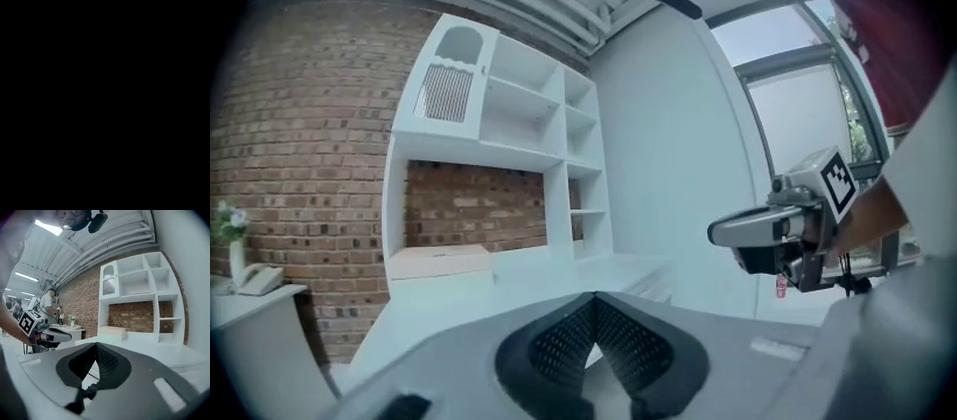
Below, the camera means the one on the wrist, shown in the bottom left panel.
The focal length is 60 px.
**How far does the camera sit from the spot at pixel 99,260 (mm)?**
About 1536 mm.

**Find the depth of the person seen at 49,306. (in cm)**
About 101.0 cm.

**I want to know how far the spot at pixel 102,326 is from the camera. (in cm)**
About 94.6 cm.

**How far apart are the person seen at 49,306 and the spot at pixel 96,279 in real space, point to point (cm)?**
About 139.2 cm.

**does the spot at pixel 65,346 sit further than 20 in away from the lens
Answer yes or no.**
Yes.

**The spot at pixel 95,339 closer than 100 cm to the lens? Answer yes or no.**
Yes.

